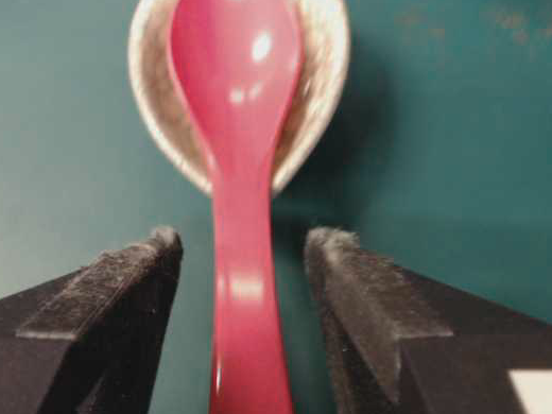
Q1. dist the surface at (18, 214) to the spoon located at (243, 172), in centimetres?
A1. 7.1 centimetres

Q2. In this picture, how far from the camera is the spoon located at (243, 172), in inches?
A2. 7.0 inches

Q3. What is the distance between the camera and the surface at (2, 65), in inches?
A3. 8.9 inches

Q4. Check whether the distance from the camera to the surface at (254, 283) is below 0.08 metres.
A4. nope

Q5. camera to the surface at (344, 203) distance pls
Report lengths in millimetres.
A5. 194 millimetres

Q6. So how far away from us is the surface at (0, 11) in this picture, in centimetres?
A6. 23.8 centimetres

